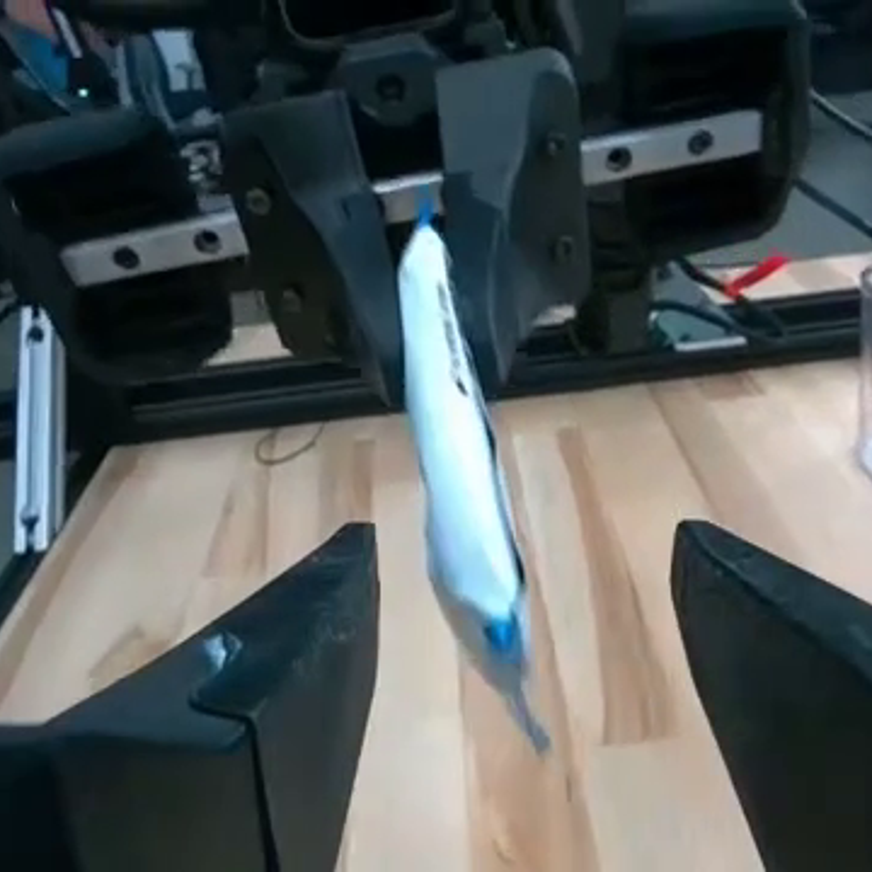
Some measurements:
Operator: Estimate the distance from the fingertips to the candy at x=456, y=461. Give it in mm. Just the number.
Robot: 19
